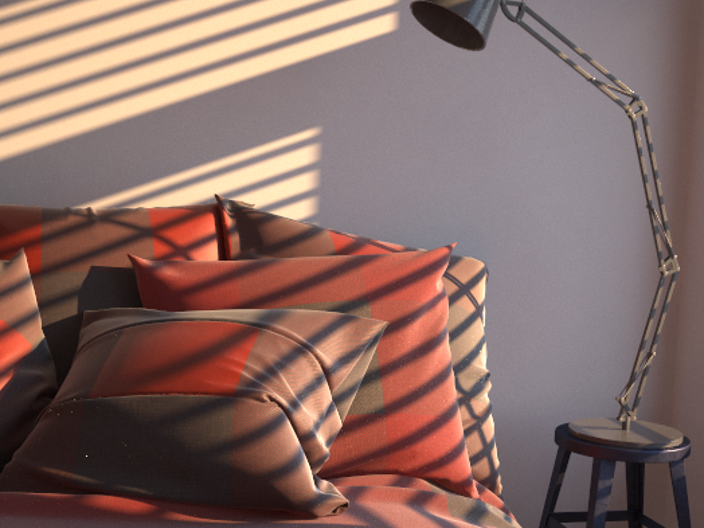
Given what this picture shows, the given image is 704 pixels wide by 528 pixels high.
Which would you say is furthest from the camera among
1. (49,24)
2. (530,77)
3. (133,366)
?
(530,77)

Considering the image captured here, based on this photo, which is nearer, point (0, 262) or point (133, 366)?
point (133, 366)

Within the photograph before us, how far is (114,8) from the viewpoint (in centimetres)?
303

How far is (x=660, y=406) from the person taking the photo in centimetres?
344

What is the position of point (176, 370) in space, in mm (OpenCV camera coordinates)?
(-319, 193, 2159)

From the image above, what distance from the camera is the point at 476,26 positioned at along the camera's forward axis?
2.59 metres

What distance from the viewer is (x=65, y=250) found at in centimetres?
271

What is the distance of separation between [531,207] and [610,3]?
61 cm

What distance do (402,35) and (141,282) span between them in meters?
1.05

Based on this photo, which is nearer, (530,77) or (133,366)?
(133,366)

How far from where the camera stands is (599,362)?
11.1ft

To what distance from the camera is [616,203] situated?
11.0ft

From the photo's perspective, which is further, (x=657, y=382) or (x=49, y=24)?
(x=657, y=382)

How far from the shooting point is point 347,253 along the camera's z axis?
2.88 metres

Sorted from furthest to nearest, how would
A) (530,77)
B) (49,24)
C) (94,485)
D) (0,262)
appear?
1. (530,77)
2. (49,24)
3. (0,262)
4. (94,485)

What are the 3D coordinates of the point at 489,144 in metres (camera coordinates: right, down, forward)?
(0.38, -0.33, 3.27)

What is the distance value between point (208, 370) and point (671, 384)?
5.77 feet

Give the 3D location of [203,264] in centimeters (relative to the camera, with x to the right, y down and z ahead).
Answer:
(-33, 0, 266)

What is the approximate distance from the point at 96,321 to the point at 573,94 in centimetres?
151

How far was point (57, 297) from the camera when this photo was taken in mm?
2634

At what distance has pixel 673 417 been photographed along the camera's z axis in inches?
136

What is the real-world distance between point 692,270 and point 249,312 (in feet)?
5.02

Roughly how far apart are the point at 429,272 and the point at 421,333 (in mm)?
170
